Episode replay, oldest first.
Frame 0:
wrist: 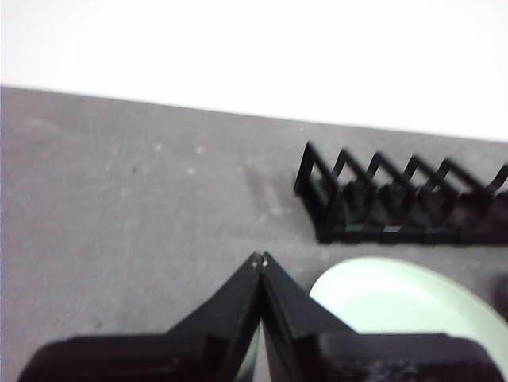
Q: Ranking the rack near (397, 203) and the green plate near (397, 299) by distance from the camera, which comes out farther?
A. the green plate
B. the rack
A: B
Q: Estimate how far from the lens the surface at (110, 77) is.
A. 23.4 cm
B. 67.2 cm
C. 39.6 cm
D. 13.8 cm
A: B
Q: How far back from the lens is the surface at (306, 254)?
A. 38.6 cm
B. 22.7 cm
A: A
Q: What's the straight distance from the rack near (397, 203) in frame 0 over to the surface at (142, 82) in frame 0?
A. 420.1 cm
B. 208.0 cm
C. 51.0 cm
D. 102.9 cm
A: C
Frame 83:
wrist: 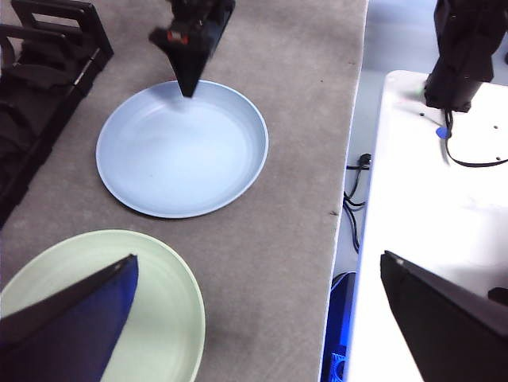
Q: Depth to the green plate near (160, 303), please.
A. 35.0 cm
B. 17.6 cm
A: A
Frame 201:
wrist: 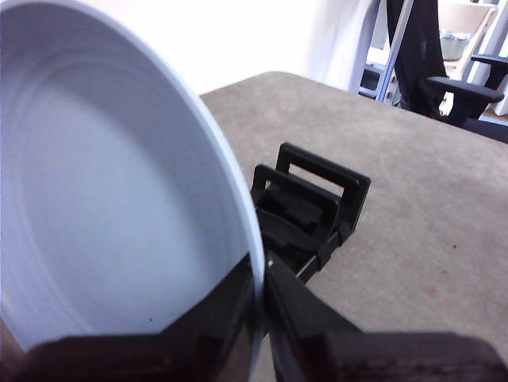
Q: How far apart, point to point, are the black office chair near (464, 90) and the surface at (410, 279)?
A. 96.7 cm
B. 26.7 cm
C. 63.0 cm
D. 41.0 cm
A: A
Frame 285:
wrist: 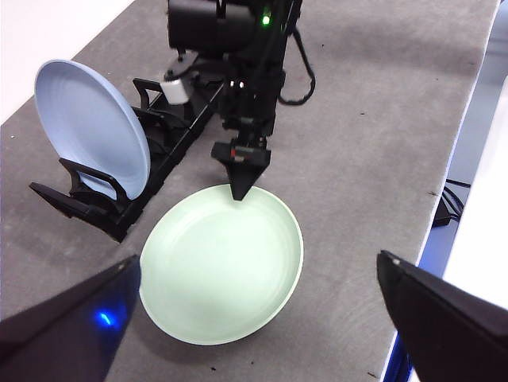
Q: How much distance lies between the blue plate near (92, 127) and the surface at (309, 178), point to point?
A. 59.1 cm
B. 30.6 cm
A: B
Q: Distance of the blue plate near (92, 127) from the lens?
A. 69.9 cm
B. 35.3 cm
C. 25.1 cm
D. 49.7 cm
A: D
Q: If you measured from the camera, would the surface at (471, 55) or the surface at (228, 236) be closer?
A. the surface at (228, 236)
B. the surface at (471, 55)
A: A
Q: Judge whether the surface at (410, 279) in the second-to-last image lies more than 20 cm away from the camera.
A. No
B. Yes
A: B
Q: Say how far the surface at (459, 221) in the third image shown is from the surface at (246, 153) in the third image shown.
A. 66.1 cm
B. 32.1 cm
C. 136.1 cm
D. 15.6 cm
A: B
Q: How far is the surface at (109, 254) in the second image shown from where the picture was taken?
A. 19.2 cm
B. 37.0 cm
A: B
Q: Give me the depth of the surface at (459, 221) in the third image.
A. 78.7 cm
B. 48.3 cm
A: B
